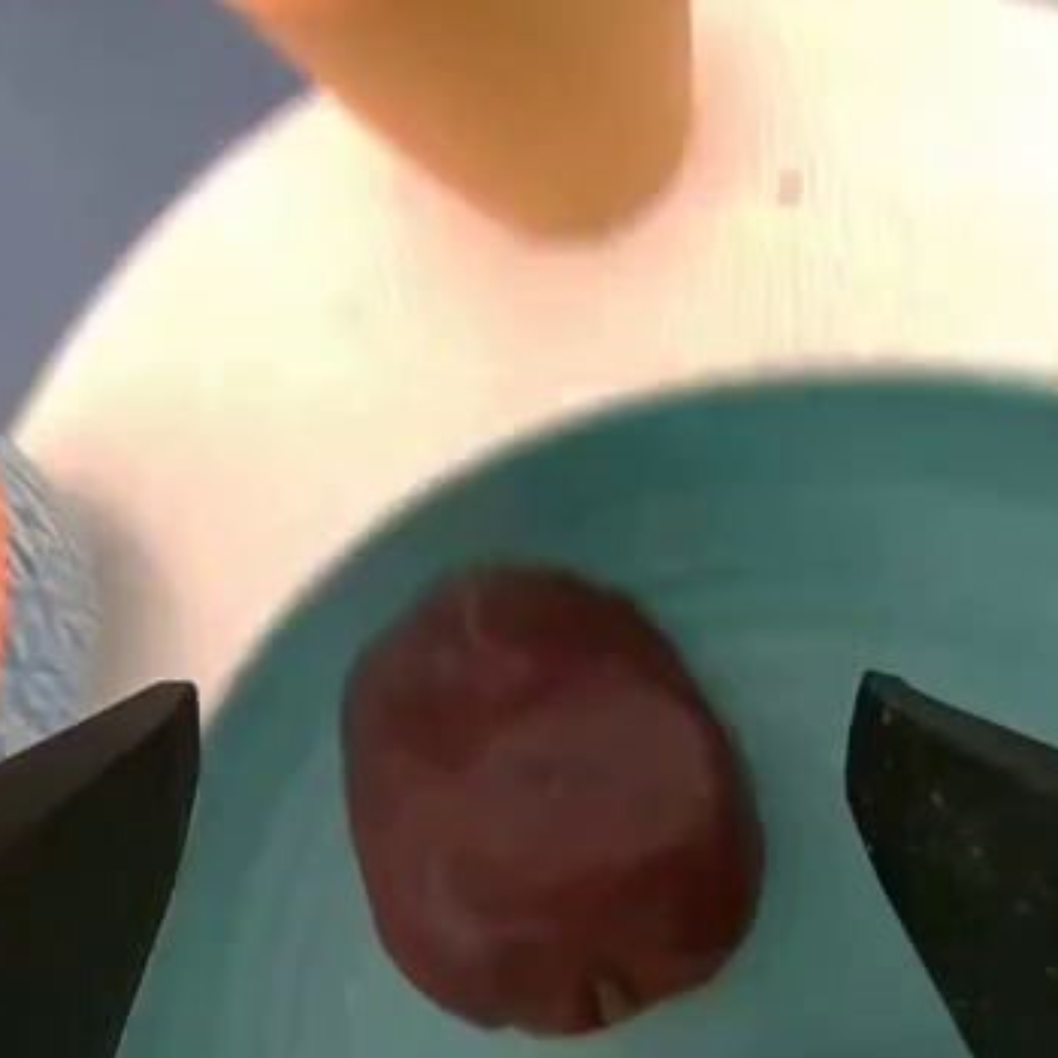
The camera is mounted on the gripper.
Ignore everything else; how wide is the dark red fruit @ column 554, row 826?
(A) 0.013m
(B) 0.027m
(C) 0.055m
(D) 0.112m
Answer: (C)
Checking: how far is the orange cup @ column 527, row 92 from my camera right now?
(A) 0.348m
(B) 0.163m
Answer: (B)
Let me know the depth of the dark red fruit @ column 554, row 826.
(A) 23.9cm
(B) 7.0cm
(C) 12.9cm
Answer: (C)
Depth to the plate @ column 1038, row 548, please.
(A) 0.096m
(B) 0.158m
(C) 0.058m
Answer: (B)
